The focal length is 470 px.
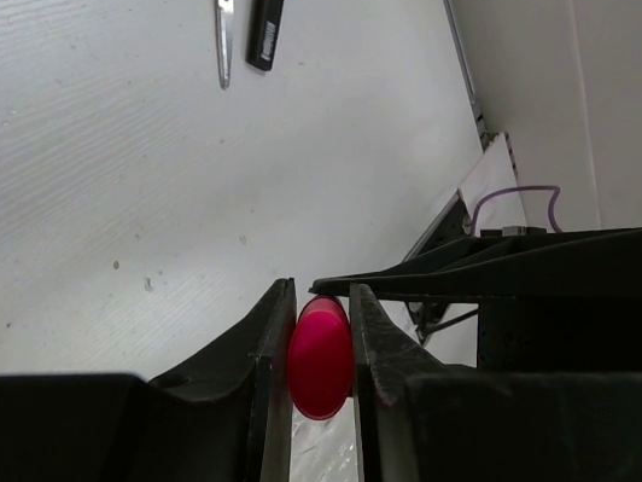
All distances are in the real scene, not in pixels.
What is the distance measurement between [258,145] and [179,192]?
0.089m

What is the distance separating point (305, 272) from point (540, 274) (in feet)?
1.099

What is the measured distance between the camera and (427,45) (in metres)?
0.617

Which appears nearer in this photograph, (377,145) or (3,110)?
(3,110)

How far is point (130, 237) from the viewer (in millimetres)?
334

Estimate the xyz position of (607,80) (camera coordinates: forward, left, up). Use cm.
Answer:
(64.3, -40.6, 22.8)

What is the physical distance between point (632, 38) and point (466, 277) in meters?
0.646

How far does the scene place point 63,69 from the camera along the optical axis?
0.301m

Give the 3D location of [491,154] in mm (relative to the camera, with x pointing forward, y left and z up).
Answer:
(754, -278, 142)

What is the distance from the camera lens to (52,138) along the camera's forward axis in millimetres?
297

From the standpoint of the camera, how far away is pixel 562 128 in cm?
71.9

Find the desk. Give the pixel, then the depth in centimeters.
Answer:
(77, 161), 30.8 centimeters

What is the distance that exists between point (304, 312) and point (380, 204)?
0.443 m

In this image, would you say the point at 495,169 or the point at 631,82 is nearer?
the point at 631,82

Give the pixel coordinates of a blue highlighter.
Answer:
(267, 17)

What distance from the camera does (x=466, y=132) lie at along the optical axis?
0.702 meters

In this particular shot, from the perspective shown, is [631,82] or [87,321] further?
[631,82]

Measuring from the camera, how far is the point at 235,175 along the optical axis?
39.8 cm

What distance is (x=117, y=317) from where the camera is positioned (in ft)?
1.079
